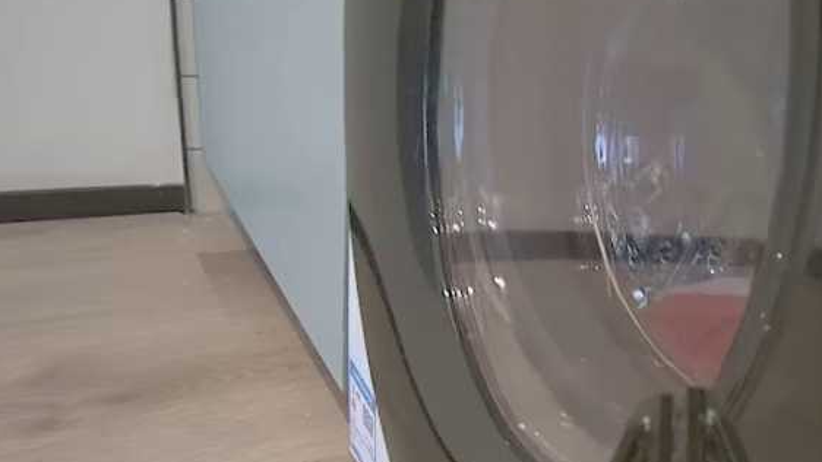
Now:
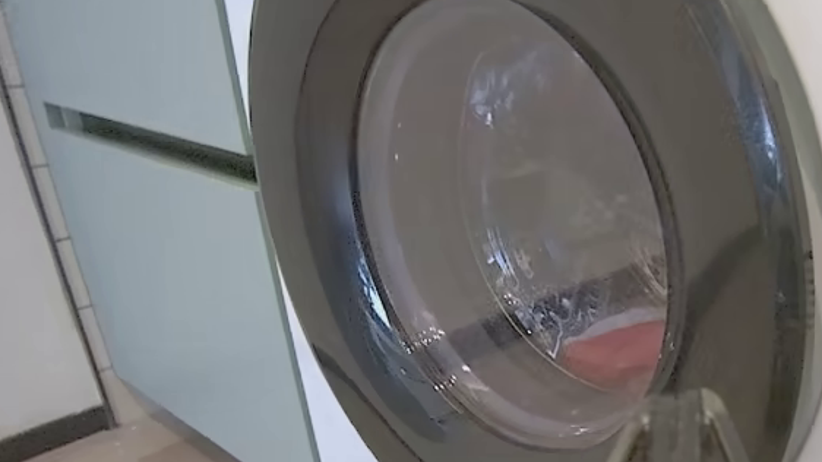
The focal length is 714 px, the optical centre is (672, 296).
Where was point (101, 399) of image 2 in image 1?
[183, 179]
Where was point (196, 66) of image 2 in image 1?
out of view
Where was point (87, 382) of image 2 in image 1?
[173, 157]
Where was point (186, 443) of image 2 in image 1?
[248, 254]
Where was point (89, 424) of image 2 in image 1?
[164, 201]
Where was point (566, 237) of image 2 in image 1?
[708, 158]
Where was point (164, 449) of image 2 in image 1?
[226, 252]
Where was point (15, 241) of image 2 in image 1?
out of view
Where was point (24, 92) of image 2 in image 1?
out of view
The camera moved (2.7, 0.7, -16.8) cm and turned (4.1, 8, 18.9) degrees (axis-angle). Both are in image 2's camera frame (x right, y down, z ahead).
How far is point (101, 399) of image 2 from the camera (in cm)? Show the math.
Match in image 1: (183, 179)
Lens distortion: too large to triangulate
Estimated depth ≈ 116.4 cm
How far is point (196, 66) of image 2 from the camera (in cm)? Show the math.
Match in image 1: out of view, so can't triangulate
Estimated depth ≈ 63.1 cm
